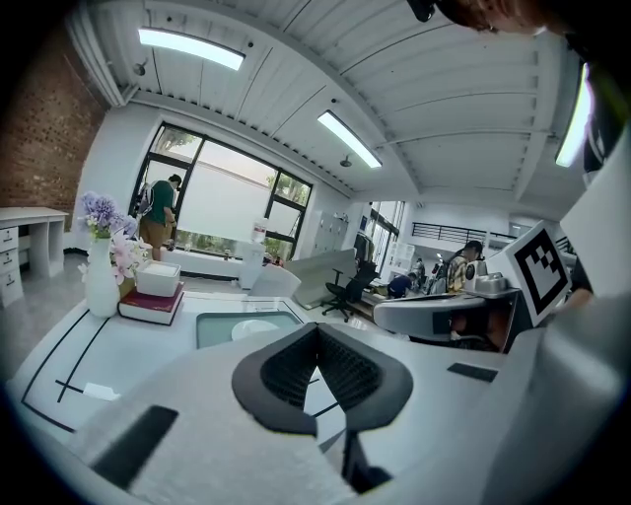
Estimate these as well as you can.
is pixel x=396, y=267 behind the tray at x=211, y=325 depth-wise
yep

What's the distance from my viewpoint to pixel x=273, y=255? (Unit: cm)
About 350.2cm.

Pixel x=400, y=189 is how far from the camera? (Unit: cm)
309.0cm or so.

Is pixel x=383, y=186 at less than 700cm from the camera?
yep

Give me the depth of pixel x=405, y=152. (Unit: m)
Depth: 1.957m.

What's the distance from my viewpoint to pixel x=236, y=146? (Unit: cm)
246.2cm.

